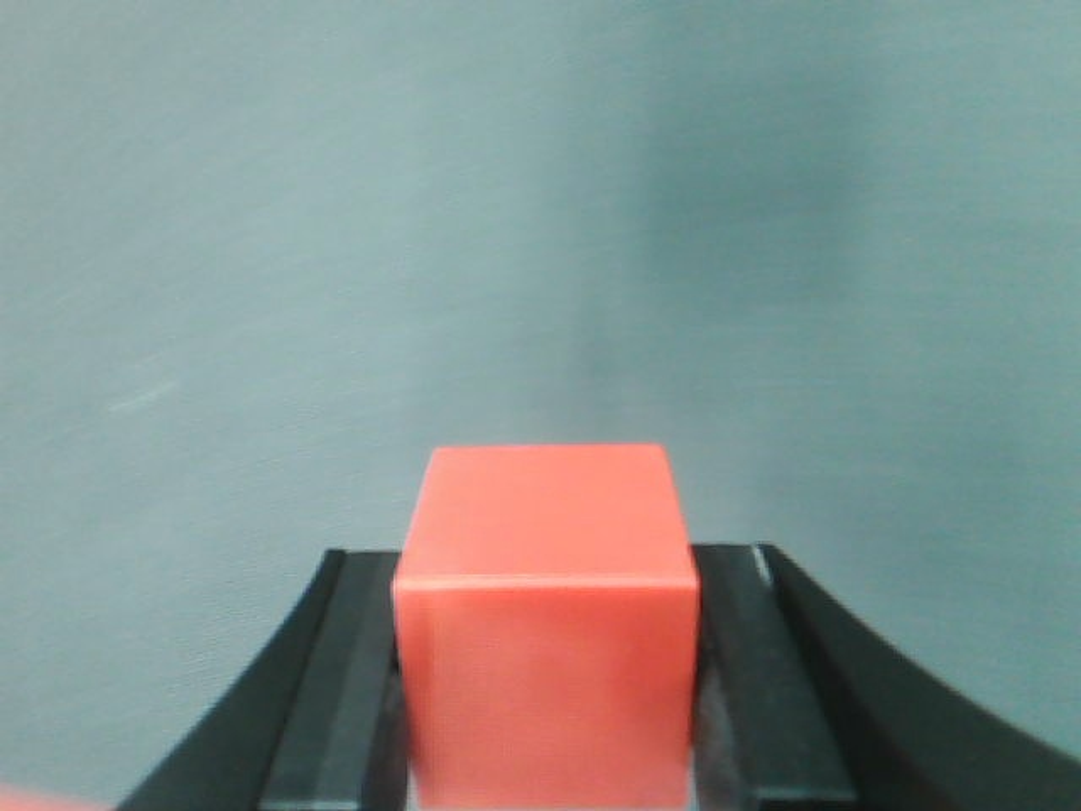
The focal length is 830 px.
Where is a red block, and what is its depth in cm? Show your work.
Pixel: (546, 582)
Edges: (397, 625), (696, 625)
Span in the image = 696 - 397 = 299 px
True span ≈ 3.3 cm
Distance from the camera = focal length * true span / span in the image = 830 * 3.3 / 299 = 9.2 cm
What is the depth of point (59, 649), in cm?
28.6
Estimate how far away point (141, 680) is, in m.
0.28
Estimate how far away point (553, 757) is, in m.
0.10
